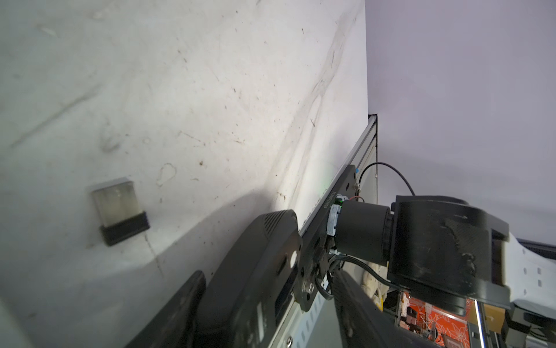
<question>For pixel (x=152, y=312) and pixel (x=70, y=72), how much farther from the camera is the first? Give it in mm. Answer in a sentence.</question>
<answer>It's 25 mm deeper.</answer>
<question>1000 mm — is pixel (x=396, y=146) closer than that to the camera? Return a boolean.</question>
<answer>True</answer>
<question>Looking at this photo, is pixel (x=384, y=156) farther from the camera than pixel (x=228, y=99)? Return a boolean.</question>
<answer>True</answer>
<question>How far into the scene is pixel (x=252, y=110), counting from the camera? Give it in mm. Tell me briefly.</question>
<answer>Estimated at 129 mm.</answer>
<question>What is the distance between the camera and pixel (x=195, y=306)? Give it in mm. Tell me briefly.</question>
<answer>Estimated at 79 mm.</answer>
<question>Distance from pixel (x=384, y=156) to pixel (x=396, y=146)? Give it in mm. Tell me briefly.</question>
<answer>approx 36 mm</answer>
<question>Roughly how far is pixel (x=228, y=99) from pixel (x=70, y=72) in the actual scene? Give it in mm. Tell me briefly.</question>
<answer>Looks like 64 mm.</answer>
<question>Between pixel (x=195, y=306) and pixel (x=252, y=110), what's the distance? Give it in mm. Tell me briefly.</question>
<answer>Around 104 mm.</answer>
